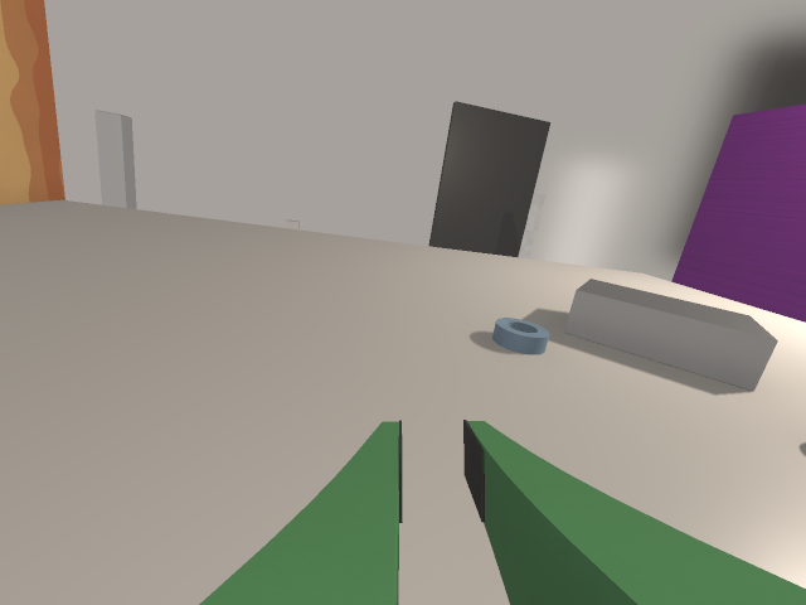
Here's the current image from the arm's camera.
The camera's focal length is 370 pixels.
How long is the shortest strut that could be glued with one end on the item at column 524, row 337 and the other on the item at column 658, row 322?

6.9 centimeters

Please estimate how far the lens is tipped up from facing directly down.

73°

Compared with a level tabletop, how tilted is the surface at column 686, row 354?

90°

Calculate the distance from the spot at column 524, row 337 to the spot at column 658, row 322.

16.4 centimeters

